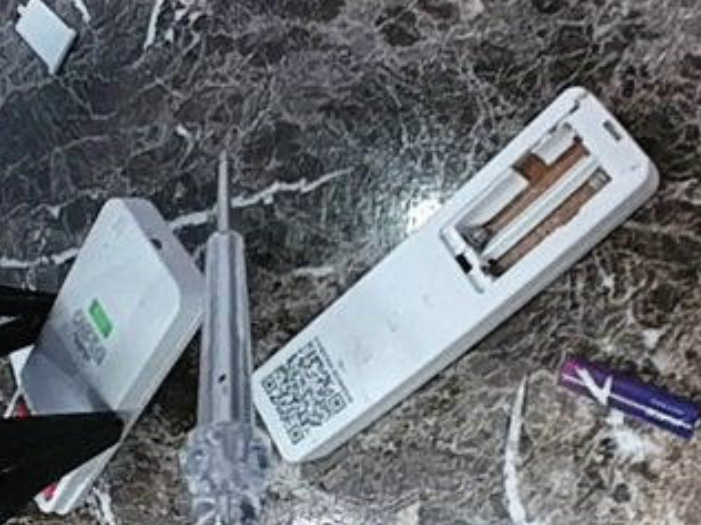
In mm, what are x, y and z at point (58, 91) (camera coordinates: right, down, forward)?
(-151, -90, 370)

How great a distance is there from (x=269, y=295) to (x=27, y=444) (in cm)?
10.5

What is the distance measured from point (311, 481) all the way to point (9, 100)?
28.1 cm

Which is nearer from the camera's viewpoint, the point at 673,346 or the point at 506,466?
the point at 673,346

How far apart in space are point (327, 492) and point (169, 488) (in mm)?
80

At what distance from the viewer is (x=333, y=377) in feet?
0.786

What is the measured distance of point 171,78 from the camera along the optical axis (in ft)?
1.060

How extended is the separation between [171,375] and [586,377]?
17.4cm

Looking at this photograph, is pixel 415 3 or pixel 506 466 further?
pixel 415 3

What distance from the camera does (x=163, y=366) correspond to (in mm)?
247

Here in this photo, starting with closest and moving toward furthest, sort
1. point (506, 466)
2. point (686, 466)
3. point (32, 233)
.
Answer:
1. point (686, 466)
2. point (506, 466)
3. point (32, 233)

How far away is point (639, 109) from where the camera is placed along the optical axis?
215 millimetres

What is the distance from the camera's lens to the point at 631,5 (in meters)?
0.217

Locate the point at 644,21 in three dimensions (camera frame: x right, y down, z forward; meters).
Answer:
(0.092, -0.073, 0.215)

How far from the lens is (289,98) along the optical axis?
11.28 inches

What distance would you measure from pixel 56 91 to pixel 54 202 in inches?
2.40

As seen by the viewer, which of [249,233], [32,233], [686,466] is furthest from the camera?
[32,233]

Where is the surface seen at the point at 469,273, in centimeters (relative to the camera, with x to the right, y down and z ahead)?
(3.4, 0.3, 21.9)

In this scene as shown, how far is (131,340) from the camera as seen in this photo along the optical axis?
246mm

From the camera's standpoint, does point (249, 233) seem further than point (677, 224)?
Yes

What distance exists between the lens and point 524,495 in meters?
0.224

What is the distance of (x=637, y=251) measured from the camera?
0.213 m
